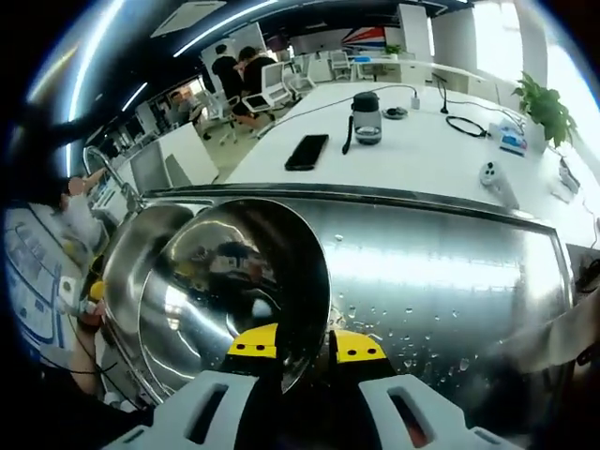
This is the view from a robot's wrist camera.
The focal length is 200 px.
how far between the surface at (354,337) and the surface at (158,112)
Roughly 609.5 cm in a straight line.
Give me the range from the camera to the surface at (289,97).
The camera is 220.6 cm from the surface at (289,97).
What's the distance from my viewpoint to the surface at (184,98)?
The depth is 274.9 cm.
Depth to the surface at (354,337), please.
It's about 8.9 cm away.
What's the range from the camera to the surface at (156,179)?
It's roughly 78.2 cm from the lens.
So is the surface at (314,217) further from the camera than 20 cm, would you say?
Yes
